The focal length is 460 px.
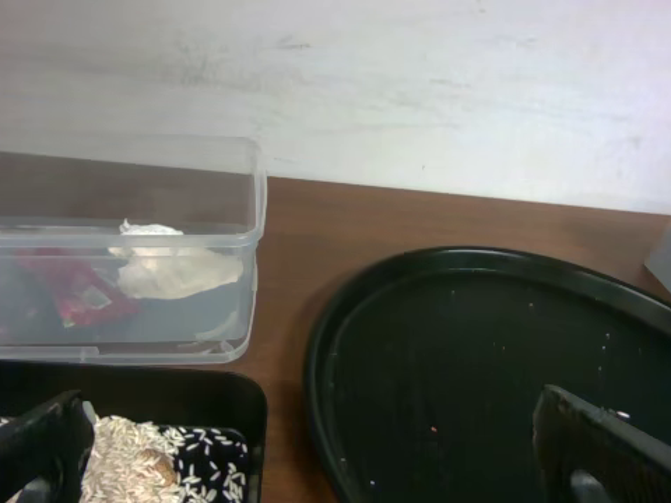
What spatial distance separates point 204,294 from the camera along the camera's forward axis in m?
0.301

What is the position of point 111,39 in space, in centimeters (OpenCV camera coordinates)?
(-27.2, -25.6, 53.3)

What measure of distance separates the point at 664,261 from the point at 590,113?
0.205 meters

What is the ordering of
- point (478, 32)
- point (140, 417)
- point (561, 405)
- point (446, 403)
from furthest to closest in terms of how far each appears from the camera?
1. point (478, 32)
2. point (446, 403)
3. point (140, 417)
4. point (561, 405)

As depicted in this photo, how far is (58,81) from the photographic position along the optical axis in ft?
1.835

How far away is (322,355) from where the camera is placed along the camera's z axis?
1.093 ft

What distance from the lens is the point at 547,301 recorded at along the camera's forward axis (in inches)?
17.03

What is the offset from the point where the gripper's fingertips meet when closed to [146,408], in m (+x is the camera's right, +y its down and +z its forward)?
(-0.110, 0.062, 0.175)

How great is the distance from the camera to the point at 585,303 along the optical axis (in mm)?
433

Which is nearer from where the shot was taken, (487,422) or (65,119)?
(487,422)

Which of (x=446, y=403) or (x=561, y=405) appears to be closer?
(x=561, y=405)

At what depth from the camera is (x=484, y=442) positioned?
293 mm

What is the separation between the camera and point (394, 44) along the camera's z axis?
0.540 m

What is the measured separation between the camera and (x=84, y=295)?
28.6 cm

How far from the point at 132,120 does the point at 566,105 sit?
22.00 inches

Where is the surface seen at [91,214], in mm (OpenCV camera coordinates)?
(-254, -39, 460)

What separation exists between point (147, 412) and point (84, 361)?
0.073 m

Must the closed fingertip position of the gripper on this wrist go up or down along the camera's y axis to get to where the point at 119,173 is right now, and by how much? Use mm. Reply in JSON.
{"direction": "up", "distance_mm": 111}

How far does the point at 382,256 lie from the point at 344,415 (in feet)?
0.703

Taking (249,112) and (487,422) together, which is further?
(249,112)

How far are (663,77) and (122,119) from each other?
67.9 centimetres

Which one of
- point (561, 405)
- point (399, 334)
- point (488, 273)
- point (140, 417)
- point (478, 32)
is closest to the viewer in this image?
point (561, 405)

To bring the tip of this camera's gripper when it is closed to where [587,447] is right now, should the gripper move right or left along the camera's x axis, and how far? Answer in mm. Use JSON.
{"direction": "right", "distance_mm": 49}

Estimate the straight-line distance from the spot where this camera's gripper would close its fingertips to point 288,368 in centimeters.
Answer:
24.5

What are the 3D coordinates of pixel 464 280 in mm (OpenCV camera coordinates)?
(125, 28, 447)

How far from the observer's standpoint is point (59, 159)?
42.7cm
